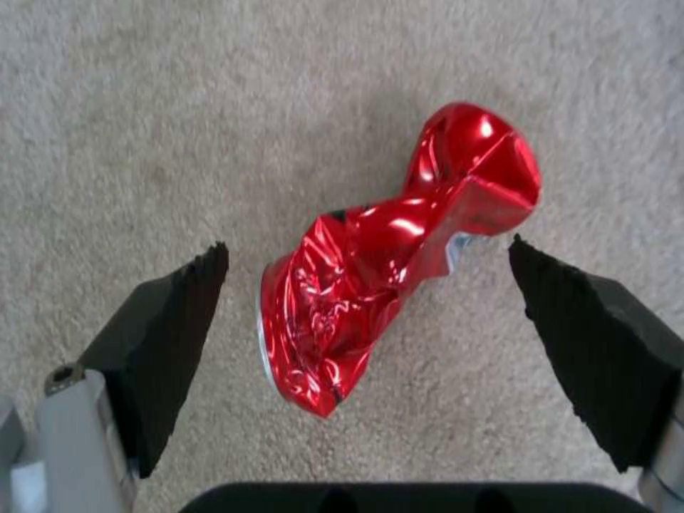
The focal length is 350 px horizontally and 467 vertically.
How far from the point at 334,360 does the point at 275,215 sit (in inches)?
3.33

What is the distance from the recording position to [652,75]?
7.20 inches

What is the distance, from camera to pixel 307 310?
144mm

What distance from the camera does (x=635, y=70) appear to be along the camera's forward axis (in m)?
0.184

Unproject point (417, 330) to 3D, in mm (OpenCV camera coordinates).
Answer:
(41, 30, 188)

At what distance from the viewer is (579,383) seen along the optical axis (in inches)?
3.60

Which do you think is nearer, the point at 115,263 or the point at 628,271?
the point at 628,271

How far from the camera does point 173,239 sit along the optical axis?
0.212 m

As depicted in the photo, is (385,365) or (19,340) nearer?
(385,365)

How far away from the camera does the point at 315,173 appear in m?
0.203

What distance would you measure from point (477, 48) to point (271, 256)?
0.147m

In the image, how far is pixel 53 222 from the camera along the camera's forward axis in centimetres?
22.4

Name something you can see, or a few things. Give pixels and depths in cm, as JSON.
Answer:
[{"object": "red wrapper", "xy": [389, 264], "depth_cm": 14.1}]

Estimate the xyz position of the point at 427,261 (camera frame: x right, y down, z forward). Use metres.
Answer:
(0.038, 0.002, 0.154)

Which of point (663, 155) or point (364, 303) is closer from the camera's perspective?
point (364, 303)

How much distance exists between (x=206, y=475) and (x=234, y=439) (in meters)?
0.023

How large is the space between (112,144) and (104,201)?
2.8 centimetres

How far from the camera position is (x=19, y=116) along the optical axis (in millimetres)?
235
